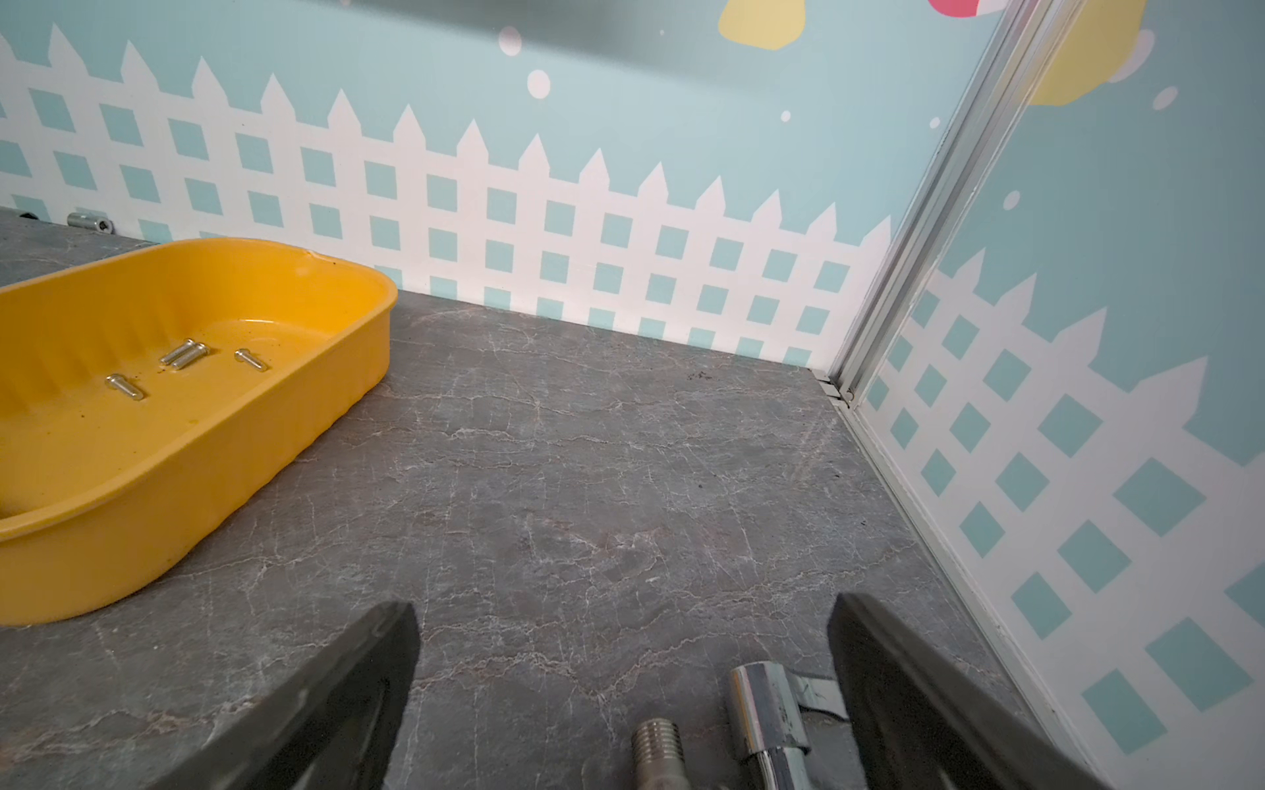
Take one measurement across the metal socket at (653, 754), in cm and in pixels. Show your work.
Real size ≈ 1.9 cm
Edges: (634, 757), (682, 752)
Size in pixels = √((682 − 634)² + (757 − 752)²) = 48 px
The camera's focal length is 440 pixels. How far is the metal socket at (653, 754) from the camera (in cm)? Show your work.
Depth = focal length × real size / size in pixels = 440 × 1.9 / 48 = 17.4 cm
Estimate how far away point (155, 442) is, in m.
0.26
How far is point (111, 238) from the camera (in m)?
0.43
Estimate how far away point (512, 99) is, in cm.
42.4
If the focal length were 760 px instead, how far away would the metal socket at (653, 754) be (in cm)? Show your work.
Depth = focal length × real size / size in pixels = 760 × 1.9 / 48 = 30.1 cm
